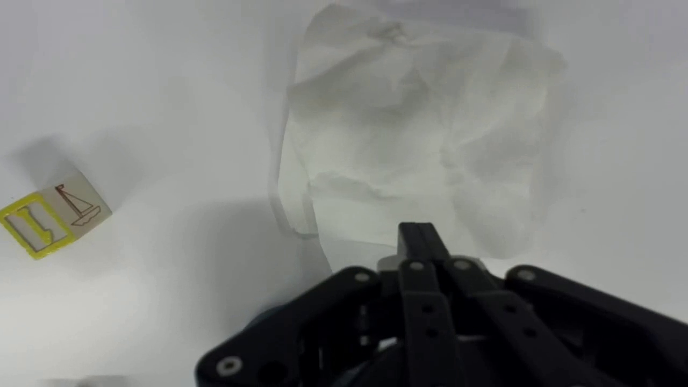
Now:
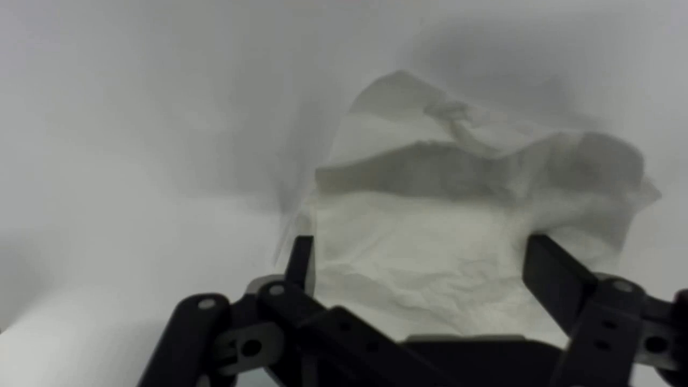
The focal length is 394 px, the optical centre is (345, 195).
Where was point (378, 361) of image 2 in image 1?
on the gripper
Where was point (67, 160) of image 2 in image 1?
[156, 65]
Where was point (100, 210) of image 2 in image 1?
[183, 108]
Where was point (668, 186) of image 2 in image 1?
[664, 65]
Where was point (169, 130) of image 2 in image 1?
[234, 35]
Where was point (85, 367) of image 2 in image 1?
[178, 239]
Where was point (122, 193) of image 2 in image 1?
[200, 92]
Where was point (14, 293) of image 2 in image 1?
[121, 179]
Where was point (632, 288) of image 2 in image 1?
on the gripper
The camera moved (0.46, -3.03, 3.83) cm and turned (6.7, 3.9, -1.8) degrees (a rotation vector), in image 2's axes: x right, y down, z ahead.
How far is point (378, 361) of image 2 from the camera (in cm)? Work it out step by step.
Match in image 1: it moves with the camera, so can't triangulate
Depth by eye ≈ 8.0 cm
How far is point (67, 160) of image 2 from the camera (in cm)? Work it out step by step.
Match in image 1: (156, 65)
Lens distortion: small
Corrected for the turn = (156, 65) rotated by (-6.7, -3.9, 1.8) degrees = (132, 105)
Parallax in x = 132 − 67 = 65 px
Pixels from centre = 132 − 345 = -213 px
Depth = (focal length × move right − pixels from centre × move ahead) / parallax = (394 × 0.46 − (-213) × 3.83) / 65 = (181.24 − (-815.79)) / 65 = 997.03 / 65 = 15.3 cm
